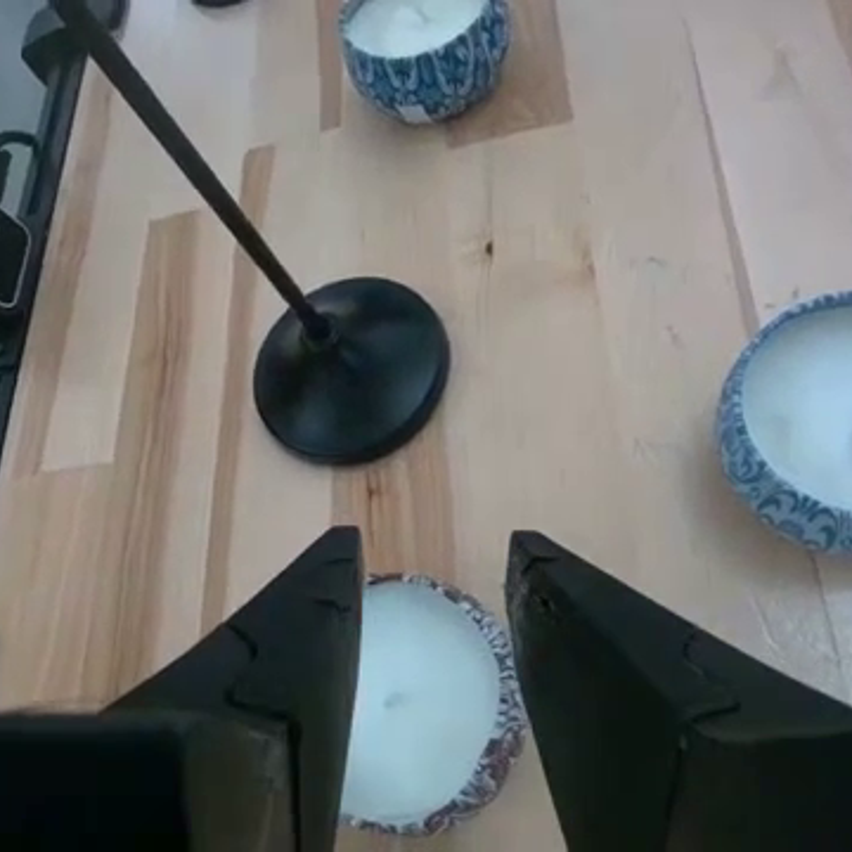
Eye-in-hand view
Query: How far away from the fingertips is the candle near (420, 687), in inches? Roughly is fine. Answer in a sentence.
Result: The separation between the fingertips and the candle near (420, 687) measures 4 in.
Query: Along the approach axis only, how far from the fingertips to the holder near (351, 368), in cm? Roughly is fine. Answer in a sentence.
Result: The fingertips would draw even with the holder near (351, 368) after a forward move of 15 cm.
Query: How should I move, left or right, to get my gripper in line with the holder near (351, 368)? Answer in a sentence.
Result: Compared with the jaws, the holder near (351, 368) is off to the left.
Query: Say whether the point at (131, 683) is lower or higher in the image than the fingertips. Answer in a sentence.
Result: In the image, the point at (131, 683) appears lower than the fingertips.
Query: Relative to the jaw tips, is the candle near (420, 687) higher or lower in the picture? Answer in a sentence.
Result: The candle near (420, 687) is lower in the picture.
